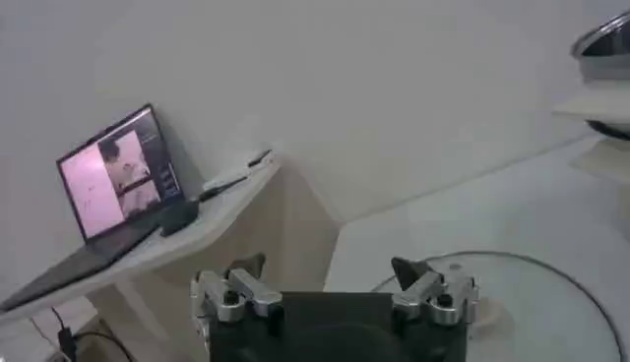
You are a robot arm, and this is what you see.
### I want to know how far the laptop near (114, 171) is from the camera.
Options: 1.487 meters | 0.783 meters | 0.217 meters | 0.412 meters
0.783 meters

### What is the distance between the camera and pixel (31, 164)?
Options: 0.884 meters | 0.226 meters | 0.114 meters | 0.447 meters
0.884 meters

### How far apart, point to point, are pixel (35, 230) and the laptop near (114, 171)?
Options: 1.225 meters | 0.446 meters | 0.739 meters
0.446 meters

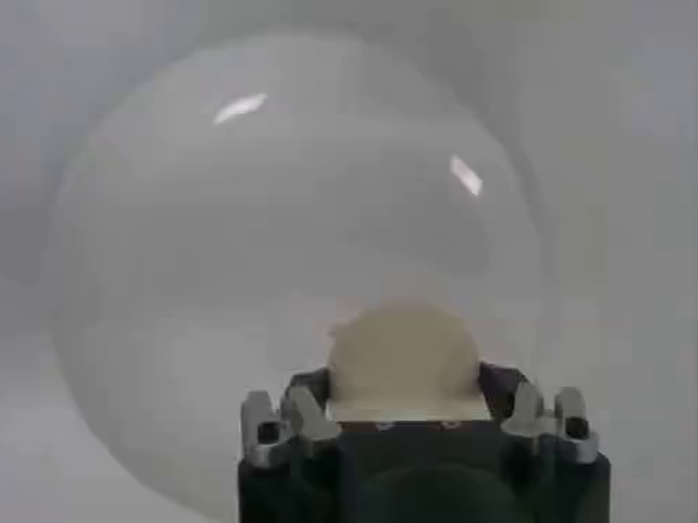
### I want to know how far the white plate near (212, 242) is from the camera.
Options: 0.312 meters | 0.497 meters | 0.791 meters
0.312 meters

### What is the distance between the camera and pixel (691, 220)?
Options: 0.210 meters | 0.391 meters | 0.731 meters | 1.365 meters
0.391 meters

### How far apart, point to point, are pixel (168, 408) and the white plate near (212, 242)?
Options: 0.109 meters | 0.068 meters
0.109 meters

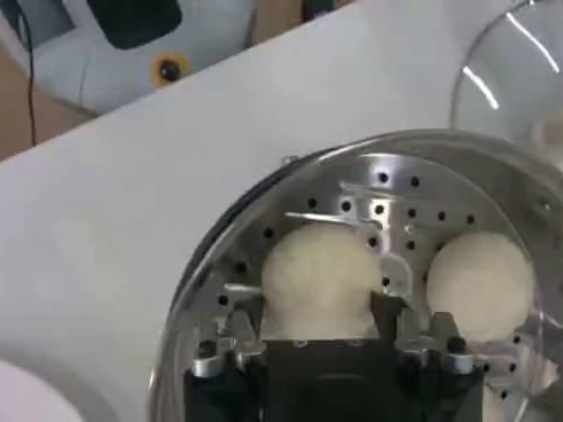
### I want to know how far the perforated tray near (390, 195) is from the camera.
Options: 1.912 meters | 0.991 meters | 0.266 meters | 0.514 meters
0.266 meters

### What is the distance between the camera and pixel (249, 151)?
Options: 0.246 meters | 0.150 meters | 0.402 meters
0.402 meters

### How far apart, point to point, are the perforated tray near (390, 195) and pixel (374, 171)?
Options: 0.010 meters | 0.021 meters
0.021 meters

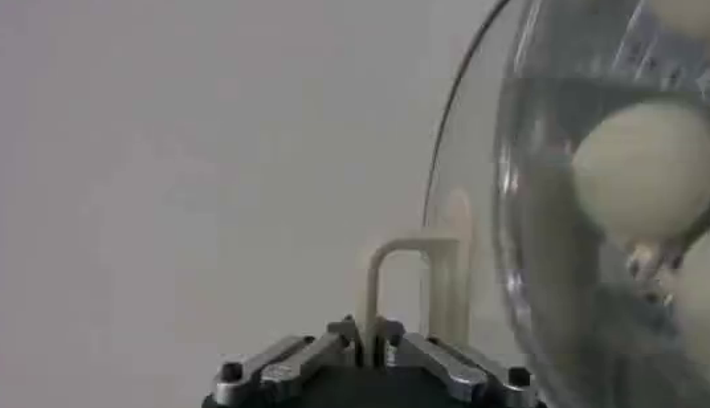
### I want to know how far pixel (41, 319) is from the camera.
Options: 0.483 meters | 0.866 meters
0.483 meters

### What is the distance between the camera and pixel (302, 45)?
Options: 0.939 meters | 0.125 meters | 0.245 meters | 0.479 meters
0.479 meters

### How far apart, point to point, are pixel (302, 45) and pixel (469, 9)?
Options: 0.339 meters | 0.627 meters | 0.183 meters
0.183 meters

